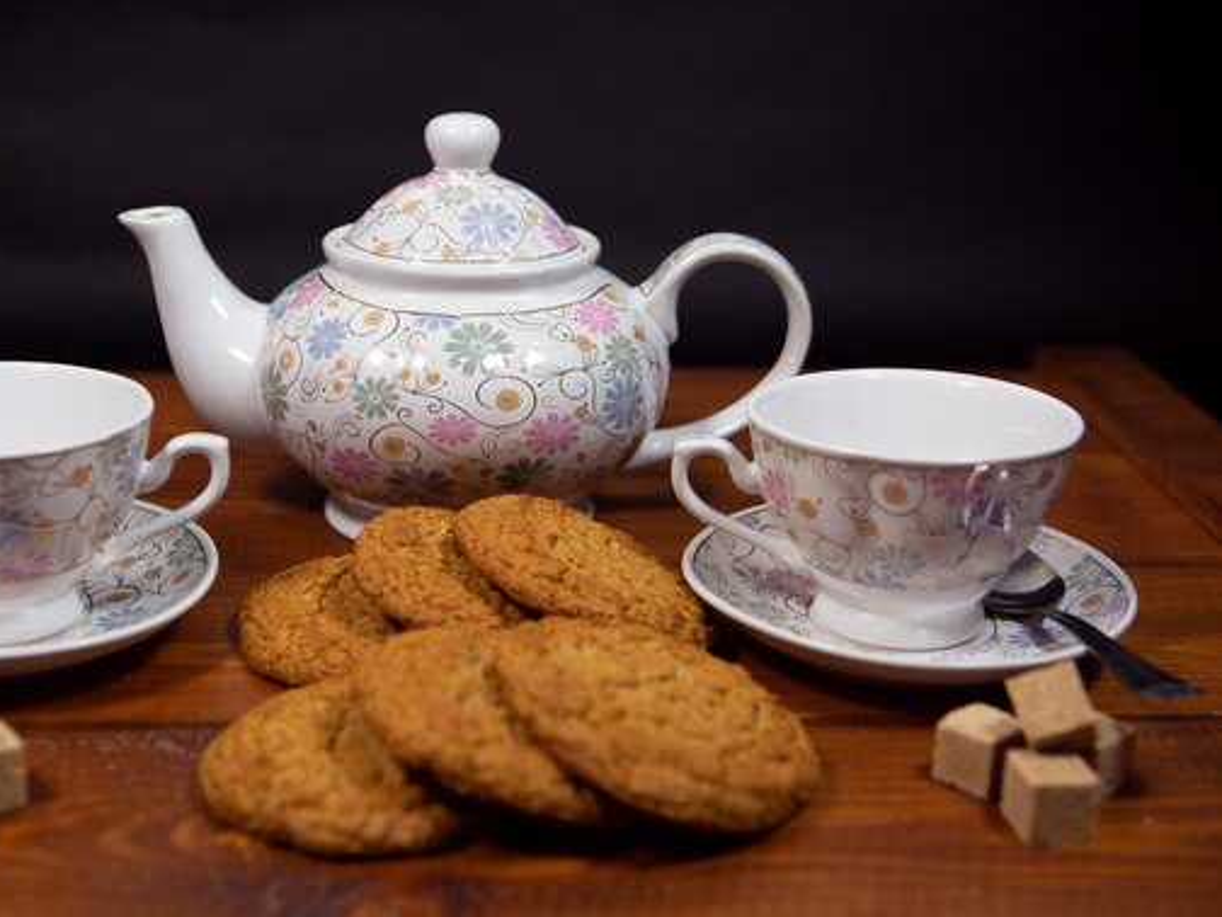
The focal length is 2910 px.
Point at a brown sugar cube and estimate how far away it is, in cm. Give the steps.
Pixel: (1051, 796)
Endpoints: (1007, 770), (1094, 826)
Apparent size = √((1094 - 1007)² + (826 - 770)²) = 103 px
True size ≈ 2.8 cm
Depth = focal length · true size / apparent size = 2910 · 2.8 / 103 = 79.1 cm
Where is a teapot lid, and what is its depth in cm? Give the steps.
Pixel: (461, 207)
Endpoints: (350, 226), (578, 234)
Apparent size = √((578 - 350)² + (234 - 226)²) = 228 px
True size ≈ 7.6 cm
Depth = focal length · true size / apparent size = 2910 · 7.6 / 228 = 97.0 cm
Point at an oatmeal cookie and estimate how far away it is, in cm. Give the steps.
Pixel: (658, 724)
Endpoints: (493, 644), (811, 794)
Apparent size = √((811 - 493)² + (794 - 644)²) = 352 px
True size ≈ 9.4 cm
Depth = focal length · true size / apparent size = 2910 · 9.4 / 352 = 77.7 cm
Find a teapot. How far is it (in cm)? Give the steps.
Pixel: (449, 340)
Endpoints: (168, 340), (808, 345)
Apparent size = √((808 - 168)² + (345 - 340)²) = 640 px
True size ≈ 21.2 cm
Depth = focal length · true size / apparent size = 2910 · 21.2 / 640 = 96.4 cm
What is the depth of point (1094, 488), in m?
1.056
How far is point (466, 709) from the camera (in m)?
0.775
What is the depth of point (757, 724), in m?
0.797
